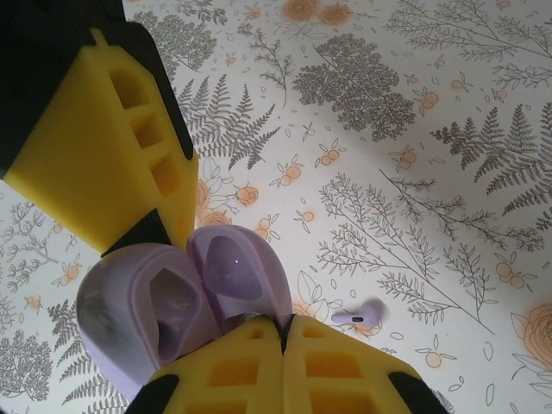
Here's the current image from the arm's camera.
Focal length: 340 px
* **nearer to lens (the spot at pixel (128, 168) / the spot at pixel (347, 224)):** The spot at pixel (128, 168).
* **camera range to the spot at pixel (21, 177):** 3.8 in.
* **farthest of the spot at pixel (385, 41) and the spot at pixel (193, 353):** The spot at pixel (385, 41).
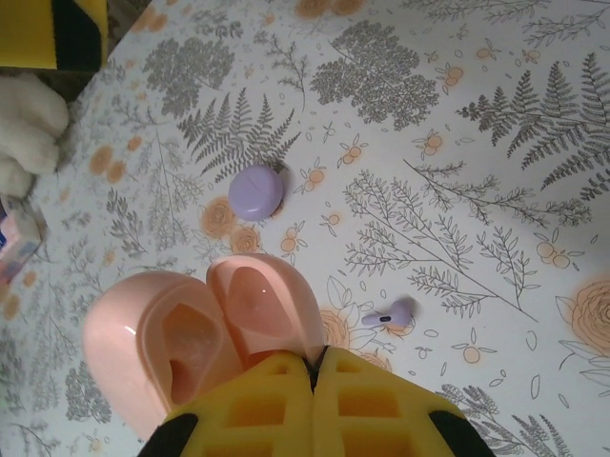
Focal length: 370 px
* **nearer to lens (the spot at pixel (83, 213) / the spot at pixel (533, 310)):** The spot at pixel (533, 310).
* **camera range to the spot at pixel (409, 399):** 2.6 in.
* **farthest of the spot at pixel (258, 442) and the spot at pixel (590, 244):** The spot at pixel (590, 244).
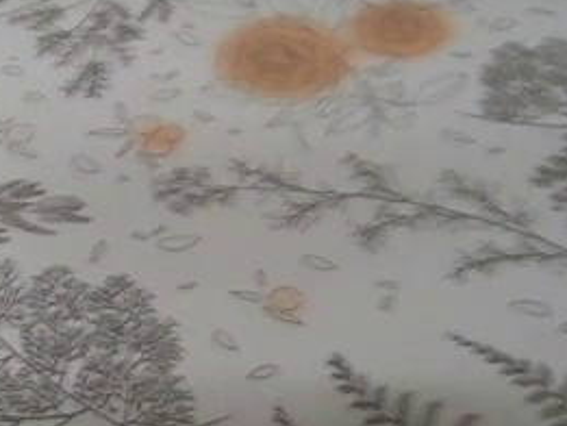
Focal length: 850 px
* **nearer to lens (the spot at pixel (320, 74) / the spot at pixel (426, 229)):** The spot at pixel (426, 229).
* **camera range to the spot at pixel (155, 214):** 8.9 in.
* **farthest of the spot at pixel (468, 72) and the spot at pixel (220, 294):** The spot at pixel (468, 72).
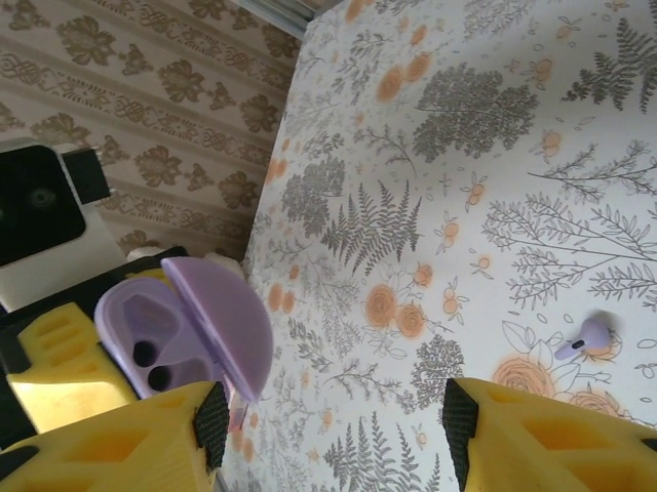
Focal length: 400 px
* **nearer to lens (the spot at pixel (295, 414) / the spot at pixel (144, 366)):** The spot at pixel (144, 366).
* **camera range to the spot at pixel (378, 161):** 16.6 in.
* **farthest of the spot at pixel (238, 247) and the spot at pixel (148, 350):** The spot at pixel (238, 247).
